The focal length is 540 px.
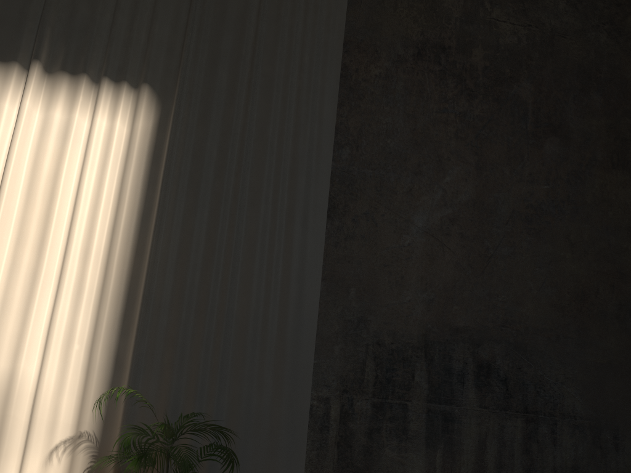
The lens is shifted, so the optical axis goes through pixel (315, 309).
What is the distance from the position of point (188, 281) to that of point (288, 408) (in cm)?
148

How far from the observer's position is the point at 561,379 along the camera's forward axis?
553 cm

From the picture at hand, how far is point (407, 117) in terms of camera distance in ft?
19.5

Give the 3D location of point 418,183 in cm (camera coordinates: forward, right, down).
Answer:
(578, 109, -135)

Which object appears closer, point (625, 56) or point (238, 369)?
point (238, 369)

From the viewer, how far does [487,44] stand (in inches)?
248

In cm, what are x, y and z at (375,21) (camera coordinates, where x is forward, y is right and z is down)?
(614, 68, -327)

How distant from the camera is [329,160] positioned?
5.52m

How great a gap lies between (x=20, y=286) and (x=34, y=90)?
75.0 inches

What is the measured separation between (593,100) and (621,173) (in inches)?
37.3

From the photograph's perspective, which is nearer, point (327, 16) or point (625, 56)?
point (327, 16)

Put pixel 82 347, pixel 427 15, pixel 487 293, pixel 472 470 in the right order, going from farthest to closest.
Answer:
pixel 427 15, pixel 487 293, pixel 472 470, pixel 82 347

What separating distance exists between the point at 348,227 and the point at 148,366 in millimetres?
2376

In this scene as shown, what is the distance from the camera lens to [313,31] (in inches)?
228

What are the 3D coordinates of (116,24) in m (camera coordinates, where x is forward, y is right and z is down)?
(5.43, -2.00, -2.87)

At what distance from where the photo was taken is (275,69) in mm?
5606

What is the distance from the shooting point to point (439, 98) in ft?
19.8

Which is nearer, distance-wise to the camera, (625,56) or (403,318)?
(403,318)

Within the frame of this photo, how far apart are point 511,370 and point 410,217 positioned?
1869mm

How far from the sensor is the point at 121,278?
4.93 meters

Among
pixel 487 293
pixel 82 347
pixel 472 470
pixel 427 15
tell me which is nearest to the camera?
pixel 82 347

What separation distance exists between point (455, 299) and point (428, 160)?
156cm

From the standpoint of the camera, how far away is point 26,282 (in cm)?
481
